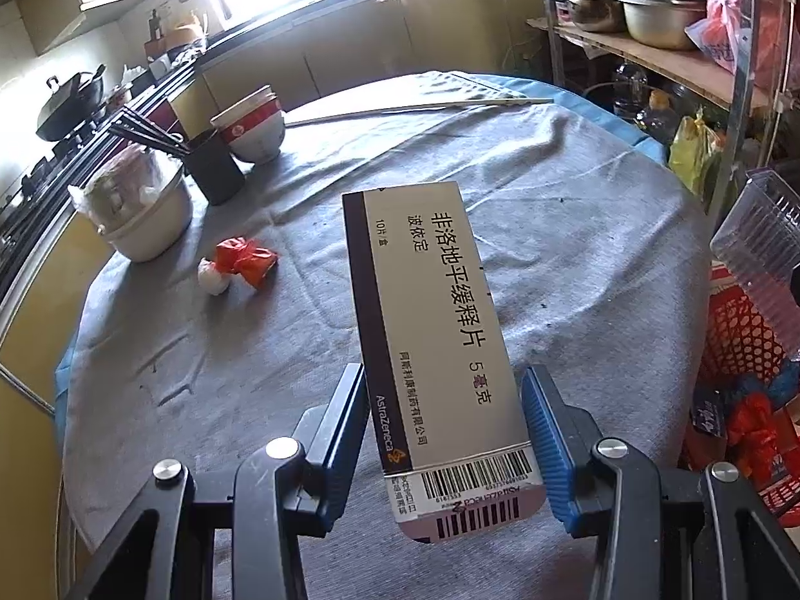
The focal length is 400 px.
> Which appears later when sweeping across the photo from left to right, the long stick at [417, 107] or the red crumpled wrapper at [247, 258]?
The long stick.
> Hauling the white ball at [212, 277] over to the long stick at [417, 107], which side of the white ball at [212, 277] is the trailing side, left or right?
Left.
> Would the tray at [772, 255] be right of centre in a horizontally flipped copy of this image?
No.
> For an observer way out past the red crumpled wrapper at [247, 258] and the long stick at [417, 107], facing the camera, which would be the foreground object, the red crumpled wrapper at [247, 258] or the long stick at [417, 107]?
The long stick.
> Would a depth camera at this viewpoint give the long stick at [417, 107] a lesser depth reading than the red crumpled wrapper at [247, 258]?
No.
